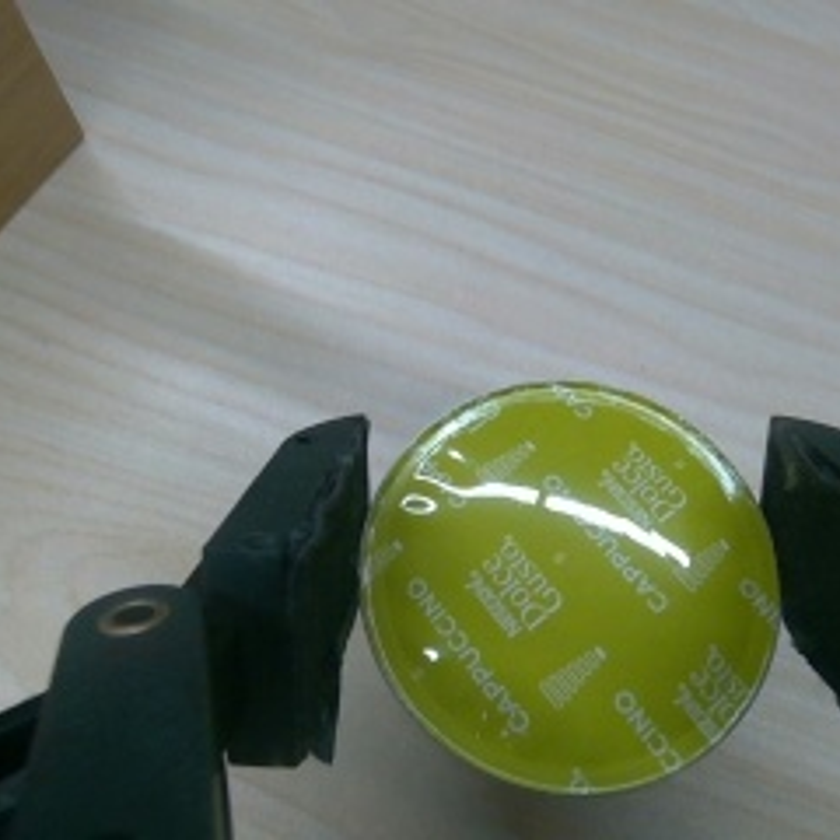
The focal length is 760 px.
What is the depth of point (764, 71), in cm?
22.5
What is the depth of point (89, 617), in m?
0.065
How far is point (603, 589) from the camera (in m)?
0.085
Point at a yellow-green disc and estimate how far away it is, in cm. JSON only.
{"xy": [568, 579], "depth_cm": 8.6}
